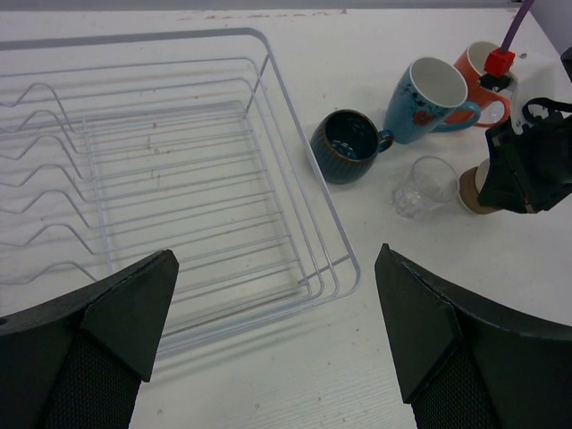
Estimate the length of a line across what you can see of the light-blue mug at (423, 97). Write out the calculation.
Real size ≈ 9.9 cm
Edge pixels: (388, 107), (466, 87)
Apparent size = √((466 - 388)² + (107 - 87)²) = 81 px
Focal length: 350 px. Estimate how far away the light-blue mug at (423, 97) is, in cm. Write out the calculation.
Distance = focal length · real size / apparent size = 350 · 9.9 / 81 = 42.8 cm
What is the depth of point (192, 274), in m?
0.382
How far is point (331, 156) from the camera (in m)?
0.411
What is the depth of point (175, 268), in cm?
15.4
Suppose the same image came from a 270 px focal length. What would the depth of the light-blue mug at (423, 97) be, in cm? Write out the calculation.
Distance = focal length · real size / apparent size = 270 · 9.9 / 81 = 33.0 cm
